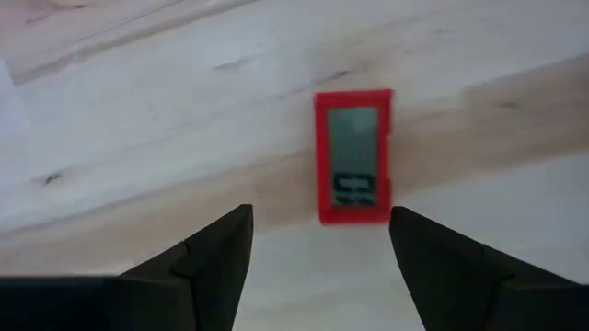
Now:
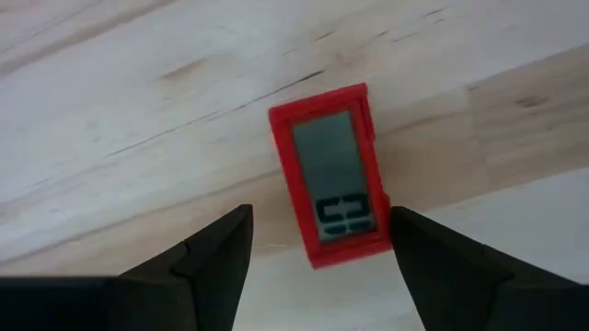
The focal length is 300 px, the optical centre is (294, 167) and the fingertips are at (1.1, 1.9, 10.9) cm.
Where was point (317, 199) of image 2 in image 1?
[336, 172]
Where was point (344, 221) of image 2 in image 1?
[353, 193]
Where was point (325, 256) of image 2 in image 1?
[333, 219]
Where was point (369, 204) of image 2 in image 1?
[375, 185]
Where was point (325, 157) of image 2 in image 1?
[348, 140]
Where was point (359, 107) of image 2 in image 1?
[384, 107]
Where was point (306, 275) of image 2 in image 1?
[316, 231]
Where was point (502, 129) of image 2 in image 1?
[490, 126]
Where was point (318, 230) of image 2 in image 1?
[331, 197]
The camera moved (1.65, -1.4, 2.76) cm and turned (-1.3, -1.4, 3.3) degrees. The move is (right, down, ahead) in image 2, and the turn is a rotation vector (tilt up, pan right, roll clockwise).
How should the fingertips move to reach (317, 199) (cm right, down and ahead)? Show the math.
In image 1: (336, 172)
Lens distortion: small
With the camera's turn undone = (336, 172) rotated by (1.3, 1.4, -3.3) degrees = (344, 163)
Parallax in y = 163 − 199 = -36 px
Pixels from centre = 163 − 167 = -4 px
Depth = (focal length × move down − pixels from centre × move ahead) / parallax = (300 × (-1.4) − (-4) × 2.76) / (-36) = (-420 − (-11.04)) / (-36) = -408.96 / (-36) = 11.4 cm
Right of the camera = (x − centre x) × depth / focal length = (317 − 294) × 11.4 / 300 = 0.9 cm
Down from the camera = (y − centre y) × depth / focal length = (199 − 167) × 11.4 / 300 = 1.2 cm
Offset = (right, down, depth) − fingertips = (0.9, 1.2, 11.4) − (1.1, 1.9, 10.9) = (-0.2, -0.7, 0.5) cm
Between the fingers? maybe
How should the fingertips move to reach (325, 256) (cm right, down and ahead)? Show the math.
In image 1: (333, 219)
Lens distortion: small
With the camera's turn undone = (333, 219) rotated by (1.3, 1.4, -3.3) degrees = (343, 210)
Parallax in y = 210 − 256 = -46 px
Pixels from centre = 210 − 167 = 43 px
Depth = (focal length × move down − pixels from centre × move ahead) / parallax = (300 × (-1.4) − 43 × 2.76) / (-46) = (-420 − 118.68) / (-46) = -538.68 / (-46) = 11.7 cm
Right of the camera = (x − centre x) × depth / focal length = (325 − 294) × 11.7 / 300 = 1.2 cm
Down from the camera = (y − centre y) × depth / focal length = (256 − 167) × 11.7 / 300 = 3.5 cm
Offset = (right, down, depth) − fingertips = (1.2, 3.5, 11.7) − (1.1, 1.9, 10.9) = (0.1, 1.6, 0.8) cm
Between the fingers? no
